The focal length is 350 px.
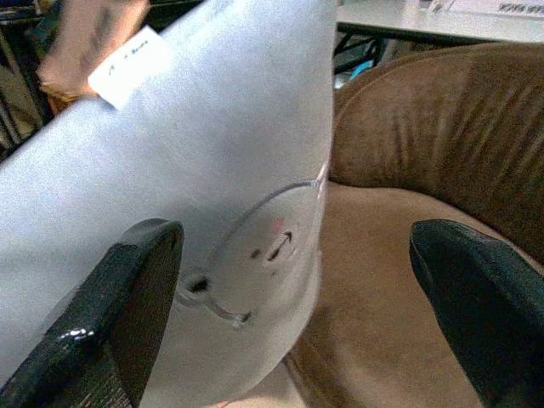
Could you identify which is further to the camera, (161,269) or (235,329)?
(235,329)

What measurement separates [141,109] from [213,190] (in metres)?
0.037

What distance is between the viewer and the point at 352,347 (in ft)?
1.824

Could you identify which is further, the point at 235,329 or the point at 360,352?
the point at 360,352

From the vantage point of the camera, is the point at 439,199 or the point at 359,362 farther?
the point at 439,199

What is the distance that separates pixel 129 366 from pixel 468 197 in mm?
890

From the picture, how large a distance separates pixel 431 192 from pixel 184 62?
0.881 meters

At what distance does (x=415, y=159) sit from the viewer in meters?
0.865

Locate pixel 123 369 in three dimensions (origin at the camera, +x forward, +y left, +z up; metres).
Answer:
(0.067, 0.028, -0.033)

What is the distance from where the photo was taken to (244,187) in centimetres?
13.8

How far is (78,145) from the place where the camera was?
0.117 m

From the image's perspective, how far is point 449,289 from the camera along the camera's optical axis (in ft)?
0.266

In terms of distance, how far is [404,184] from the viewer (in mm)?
907

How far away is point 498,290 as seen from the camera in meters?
0.067

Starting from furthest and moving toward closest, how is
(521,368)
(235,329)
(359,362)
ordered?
(359,362) → (235,329) → (521,368)

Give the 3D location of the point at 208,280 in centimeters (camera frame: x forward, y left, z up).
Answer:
(14.5, 2.5, -3.3)

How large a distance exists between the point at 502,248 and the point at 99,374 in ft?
0.289

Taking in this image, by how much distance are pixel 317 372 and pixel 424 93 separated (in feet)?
2.176

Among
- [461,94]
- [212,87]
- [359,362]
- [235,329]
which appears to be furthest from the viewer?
[461,94]

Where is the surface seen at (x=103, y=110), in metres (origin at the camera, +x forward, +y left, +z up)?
(0.118, 0.056, 0.031)

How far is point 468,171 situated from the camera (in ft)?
2.605

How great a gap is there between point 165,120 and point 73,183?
38 millimetres

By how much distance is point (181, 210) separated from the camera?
12.1 centimetres
